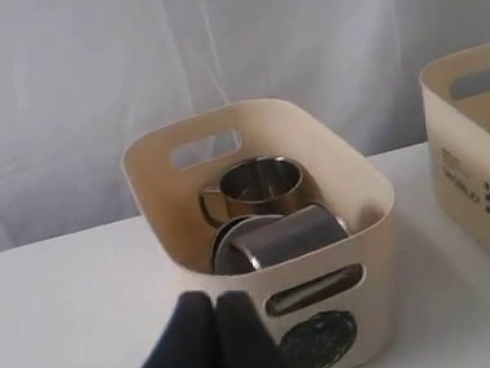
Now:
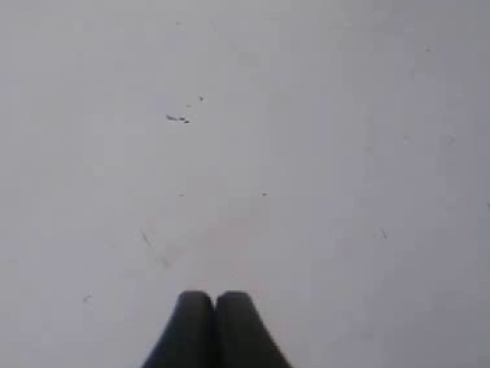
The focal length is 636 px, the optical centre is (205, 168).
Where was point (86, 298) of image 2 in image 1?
out of view
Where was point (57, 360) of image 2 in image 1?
out of view
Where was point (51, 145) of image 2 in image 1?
out of view
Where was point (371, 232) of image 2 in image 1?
out of view
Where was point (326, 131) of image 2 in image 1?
out of view
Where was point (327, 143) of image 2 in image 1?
out of view
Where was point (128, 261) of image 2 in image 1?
out of view
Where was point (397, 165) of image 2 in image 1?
out of view
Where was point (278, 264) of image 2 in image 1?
out of view
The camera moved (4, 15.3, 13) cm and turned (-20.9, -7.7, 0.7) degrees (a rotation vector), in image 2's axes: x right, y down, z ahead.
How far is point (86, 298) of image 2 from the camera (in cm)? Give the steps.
Match in image 1: out of view, so can't triangulate
Estimated depth ≈ 25.5 cm
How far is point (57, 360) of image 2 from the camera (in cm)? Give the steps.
Match in image 1: out of view, so can't triangulate
Estimated depth ≈ 23.9 cm
